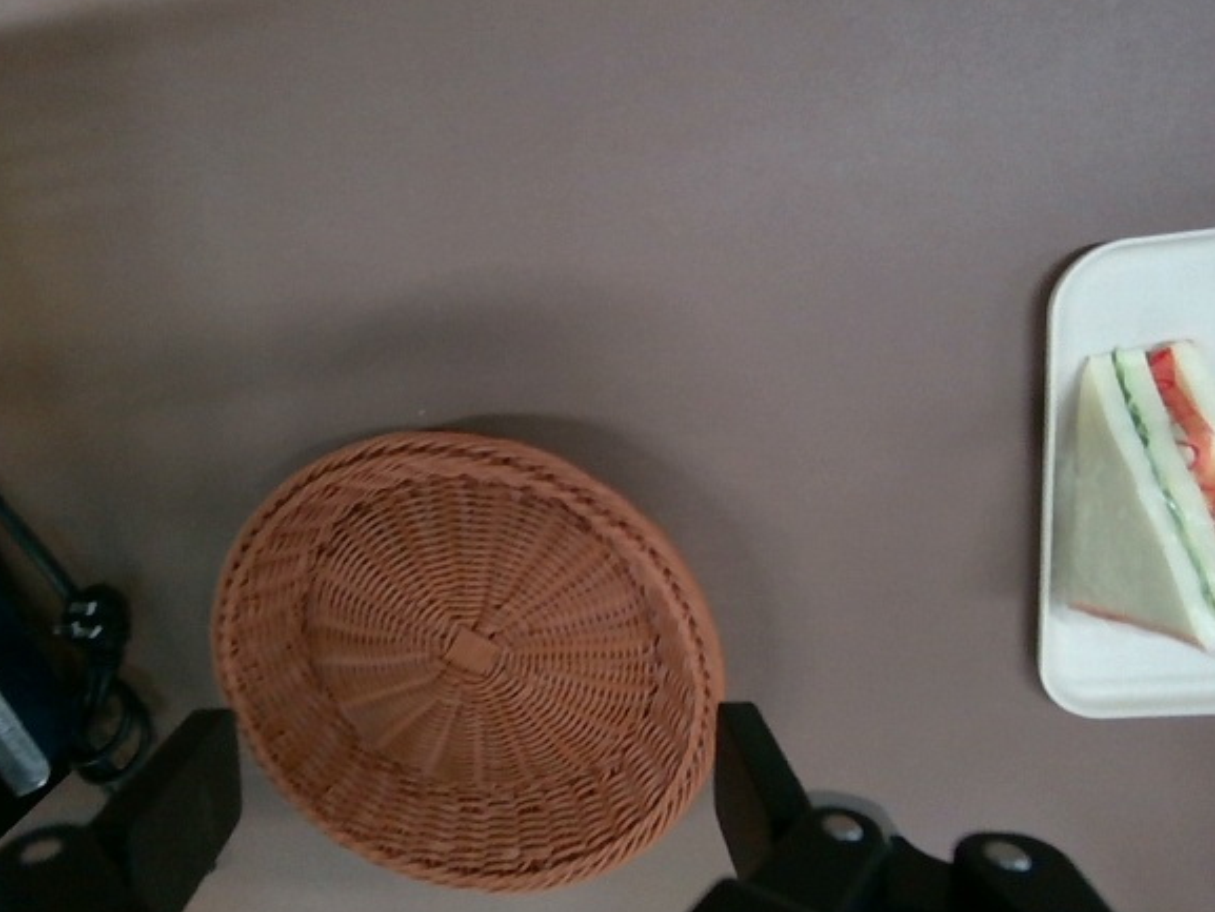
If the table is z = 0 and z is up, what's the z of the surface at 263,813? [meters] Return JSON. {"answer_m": 0.000}
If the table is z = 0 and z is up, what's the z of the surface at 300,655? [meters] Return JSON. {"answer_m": 0.016}
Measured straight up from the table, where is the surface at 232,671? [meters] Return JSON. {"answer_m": 0.053}
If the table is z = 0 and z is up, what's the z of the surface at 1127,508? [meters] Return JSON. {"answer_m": 0.051}
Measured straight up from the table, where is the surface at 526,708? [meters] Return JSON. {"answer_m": 0.015}
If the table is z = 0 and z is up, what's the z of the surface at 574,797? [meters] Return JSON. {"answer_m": 0.023}
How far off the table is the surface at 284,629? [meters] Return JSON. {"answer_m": 0.022}
